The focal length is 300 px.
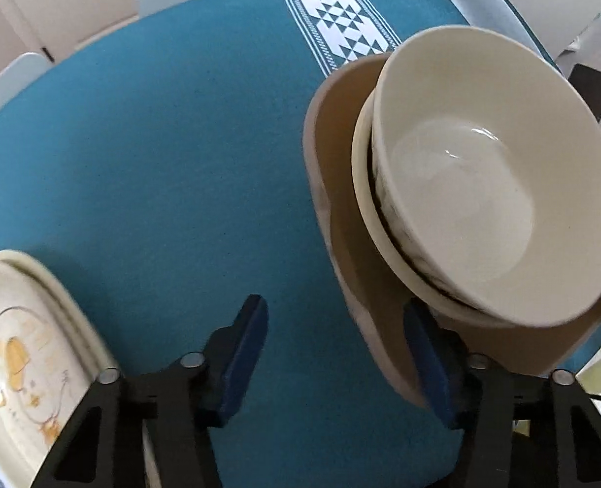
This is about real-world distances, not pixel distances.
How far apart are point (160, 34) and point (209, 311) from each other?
25.8 centimetres

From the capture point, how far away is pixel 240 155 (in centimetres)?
19.4

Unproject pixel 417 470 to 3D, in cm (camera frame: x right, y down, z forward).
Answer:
(6.9, 14.5, 14.3)

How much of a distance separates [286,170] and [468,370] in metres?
0.158

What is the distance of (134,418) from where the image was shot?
0.067m

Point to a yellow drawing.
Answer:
(16,343)

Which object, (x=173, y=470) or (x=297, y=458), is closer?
(x=173, y=470)

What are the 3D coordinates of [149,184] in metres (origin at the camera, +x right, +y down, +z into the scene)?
(-0.105, -0.040, 0.188)

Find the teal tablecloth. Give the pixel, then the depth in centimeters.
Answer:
[139,146], 19.5 centimeters

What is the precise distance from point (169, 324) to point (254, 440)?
0.084 meters

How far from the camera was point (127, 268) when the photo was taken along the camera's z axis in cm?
17.4

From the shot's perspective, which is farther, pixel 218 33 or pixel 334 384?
pixel 218 33

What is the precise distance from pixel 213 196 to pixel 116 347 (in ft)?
0.385

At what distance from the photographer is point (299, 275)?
0.572ft

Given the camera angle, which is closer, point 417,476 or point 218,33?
point 417,476

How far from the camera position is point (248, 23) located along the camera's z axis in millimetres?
220

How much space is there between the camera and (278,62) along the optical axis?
0.694 feet

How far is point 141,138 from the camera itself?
0.647 ft

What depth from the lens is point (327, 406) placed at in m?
0.155
